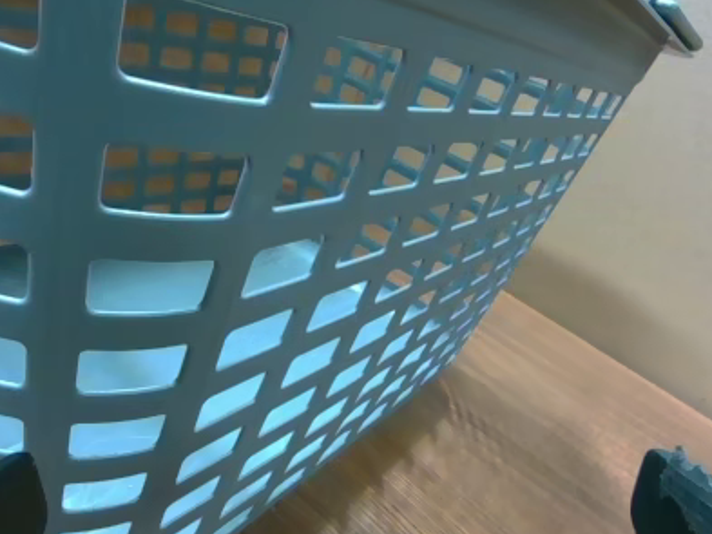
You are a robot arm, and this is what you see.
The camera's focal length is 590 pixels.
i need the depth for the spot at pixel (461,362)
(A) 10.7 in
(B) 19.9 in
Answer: (B) 19.9 in
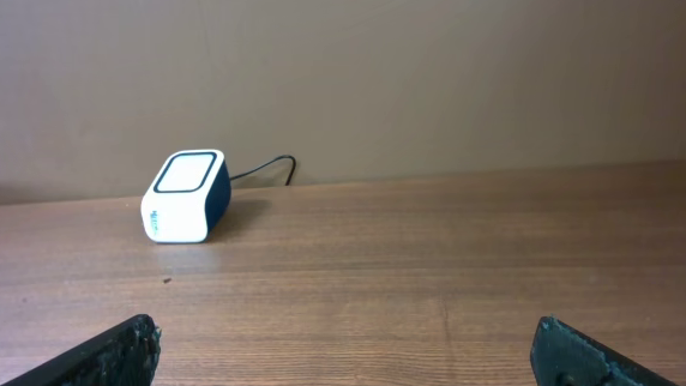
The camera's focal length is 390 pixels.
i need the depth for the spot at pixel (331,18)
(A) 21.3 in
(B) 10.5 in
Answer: (A) 21.3 in
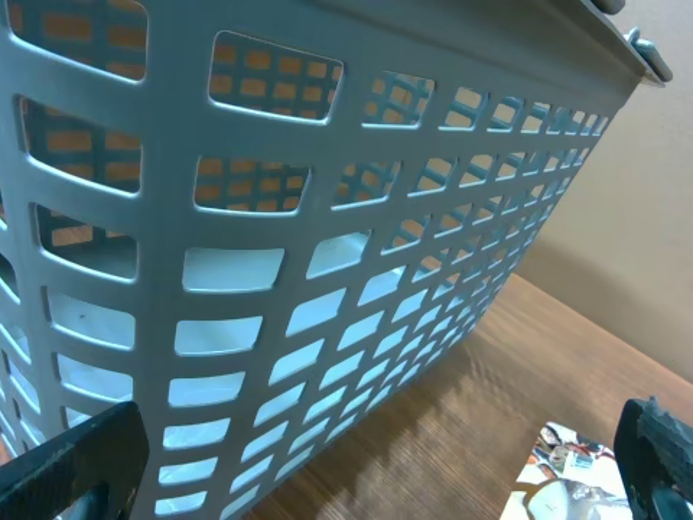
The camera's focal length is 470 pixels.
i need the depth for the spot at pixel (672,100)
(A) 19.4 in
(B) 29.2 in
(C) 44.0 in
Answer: (A) 19.4 in
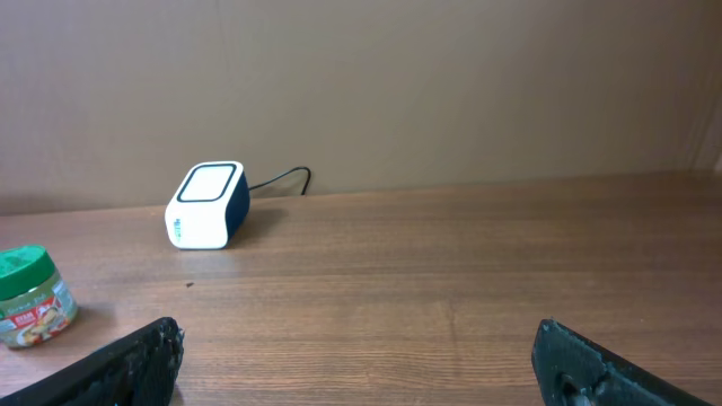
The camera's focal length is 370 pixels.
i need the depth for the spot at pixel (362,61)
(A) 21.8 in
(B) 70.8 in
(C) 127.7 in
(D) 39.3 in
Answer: (A) 21.8 in
